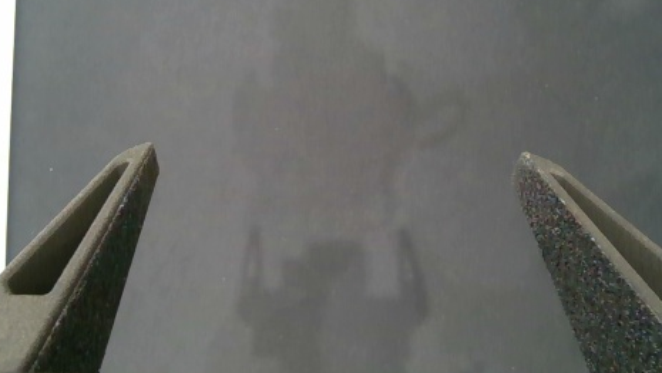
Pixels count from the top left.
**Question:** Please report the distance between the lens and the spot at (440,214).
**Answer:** 337 millimeters

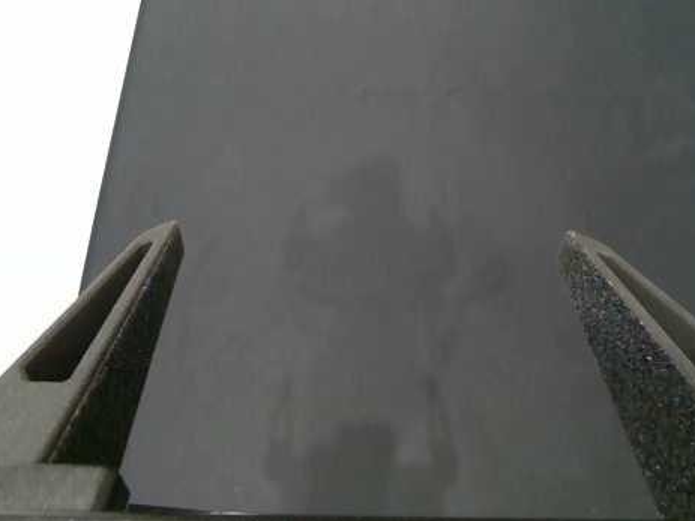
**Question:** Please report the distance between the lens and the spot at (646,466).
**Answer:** 92 millimeters

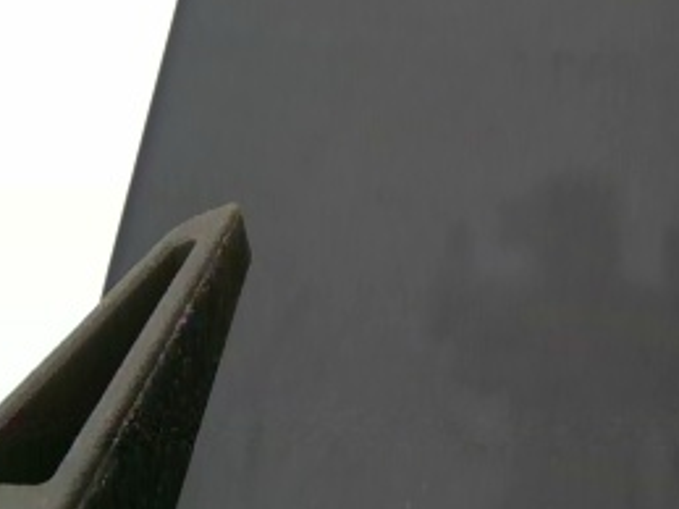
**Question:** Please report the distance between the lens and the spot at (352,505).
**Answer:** 391 millimeters

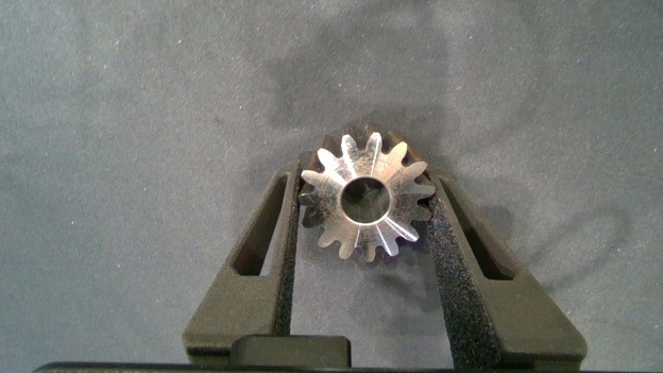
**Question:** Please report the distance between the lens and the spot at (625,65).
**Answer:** 115 millimeters

